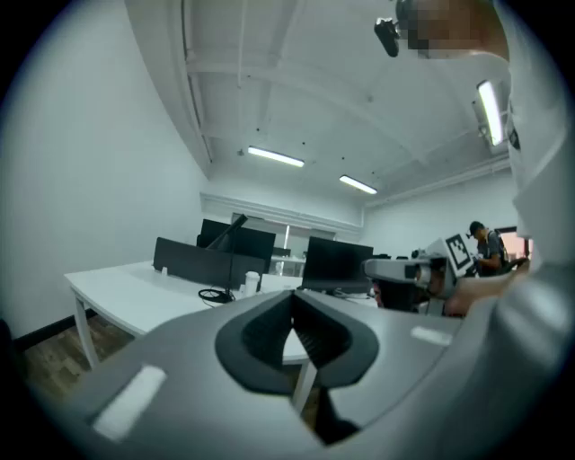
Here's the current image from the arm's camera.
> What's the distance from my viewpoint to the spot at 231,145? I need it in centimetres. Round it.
Somewhere near 309 centimetres.
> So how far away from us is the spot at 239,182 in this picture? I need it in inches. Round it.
The spot at 239,182 sits about 148 inches away.
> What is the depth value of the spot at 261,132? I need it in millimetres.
Roughly 2679 millimetres.
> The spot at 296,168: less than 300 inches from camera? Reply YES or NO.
YES.
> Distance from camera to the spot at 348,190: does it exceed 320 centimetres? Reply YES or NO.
YES.
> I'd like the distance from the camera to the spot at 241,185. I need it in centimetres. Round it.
That's 376 centimetres.
